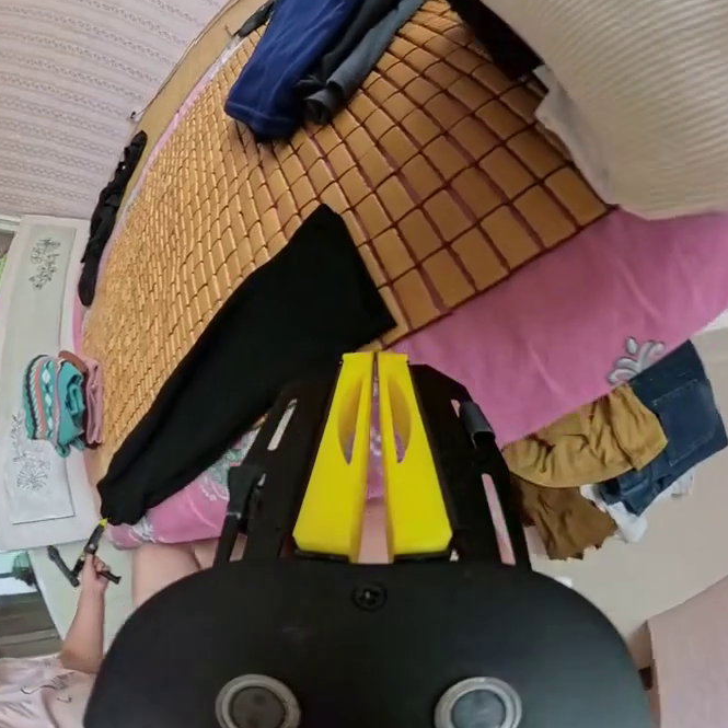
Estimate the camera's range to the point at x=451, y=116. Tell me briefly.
Looks like 18.5 centimeters.
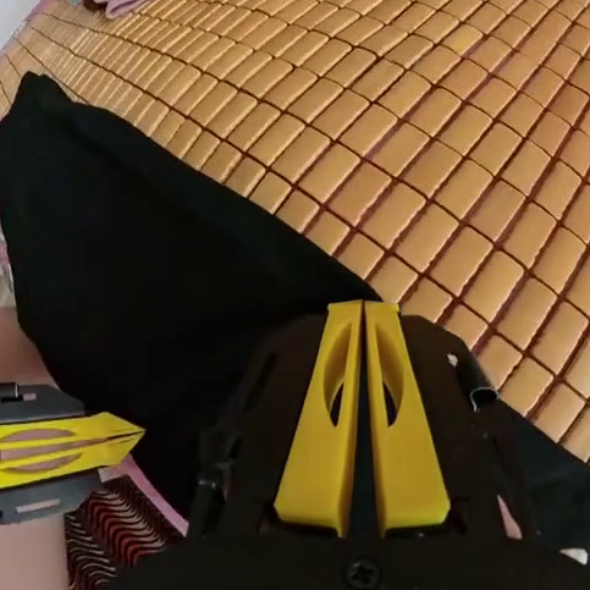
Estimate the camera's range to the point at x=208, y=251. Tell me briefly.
Looks like 21.5 centimeters.
